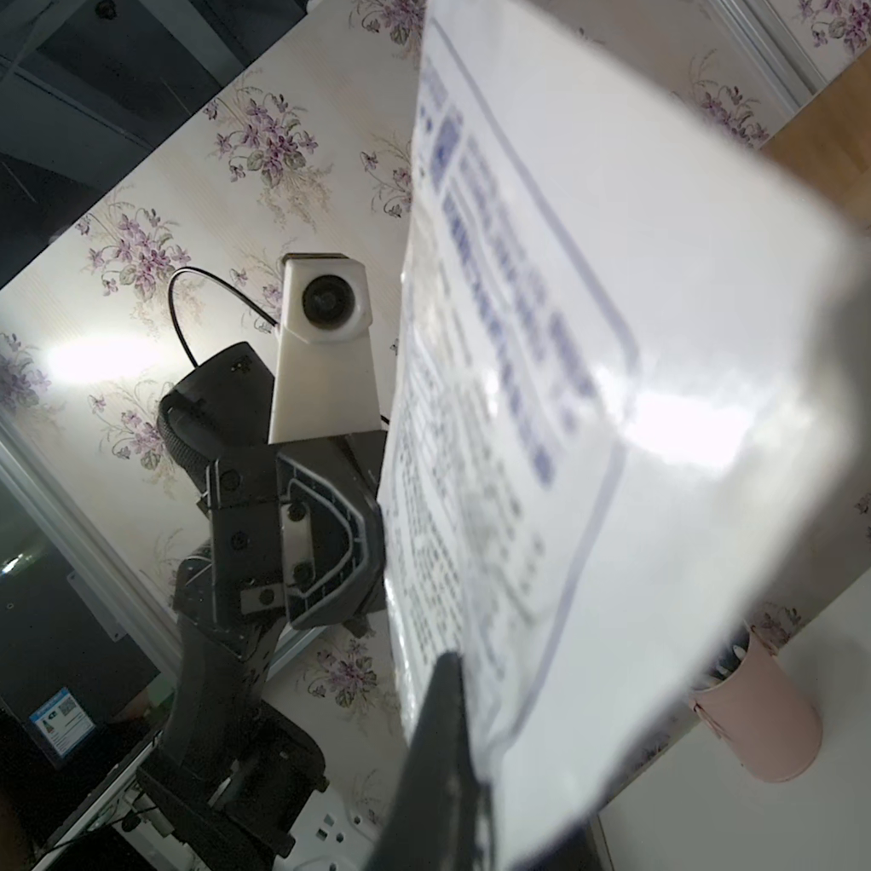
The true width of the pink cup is 0.115 m.
